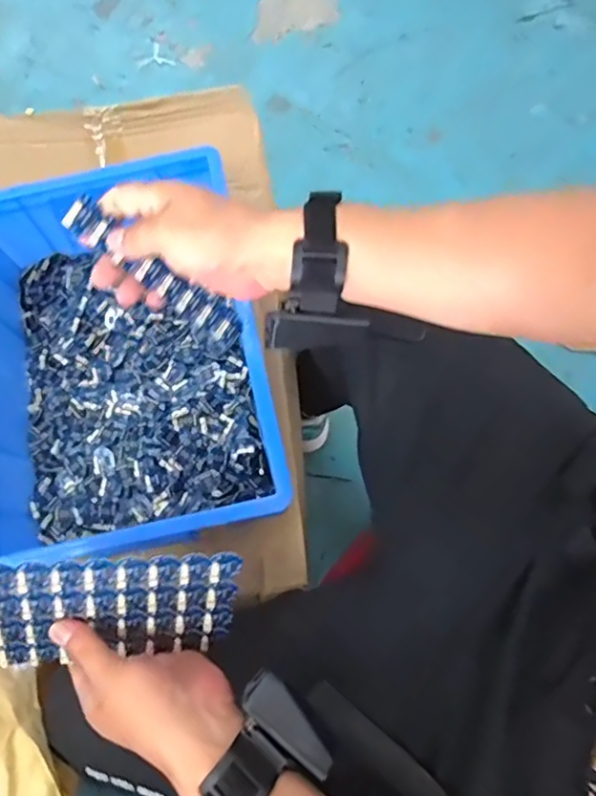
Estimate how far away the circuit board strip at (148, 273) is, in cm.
44.2
